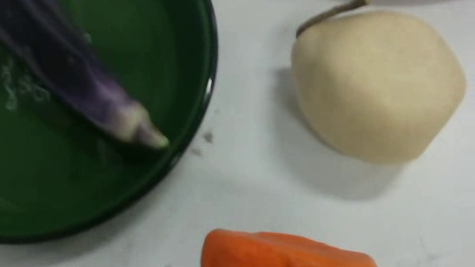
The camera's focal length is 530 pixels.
A list of the two items meant to run from right to left was accidentally written left to right. Which item heads that mistaken list, the purple eggplant or the pale yellow pear-like fruit seen at (377, 81)?

the purple eggplant

If the photo were rotated a quarter turn clockwise, would the purple eggplant end up nearer the top or bottom?

top

